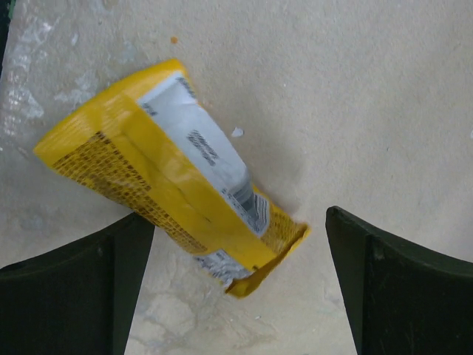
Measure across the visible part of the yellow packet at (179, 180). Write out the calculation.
Physical size ≈ 12.0 cm
Endpoints: (96, 96), (270, 271)
Size in the image = sqrt((270 - 96)^2 + (271 - 96)^2) = 247 px
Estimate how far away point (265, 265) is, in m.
0.151
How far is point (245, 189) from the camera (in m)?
0.133
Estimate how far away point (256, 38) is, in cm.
12.6
